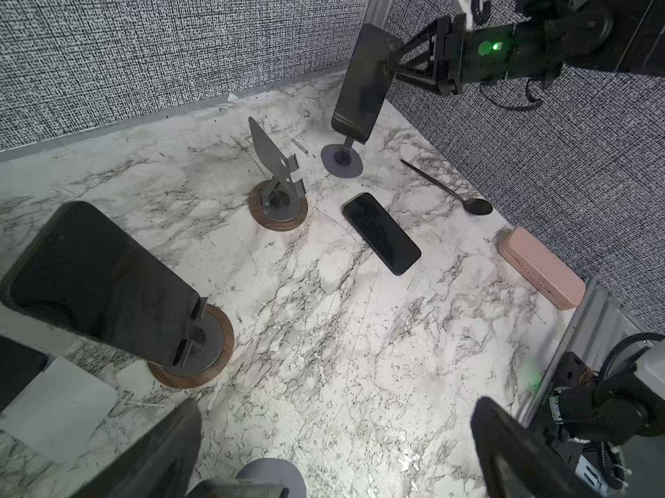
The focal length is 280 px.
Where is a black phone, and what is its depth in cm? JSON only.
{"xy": [366, 215], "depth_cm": 48.3}
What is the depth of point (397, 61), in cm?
40.3
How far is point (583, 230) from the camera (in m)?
0.565
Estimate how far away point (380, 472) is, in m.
0.329
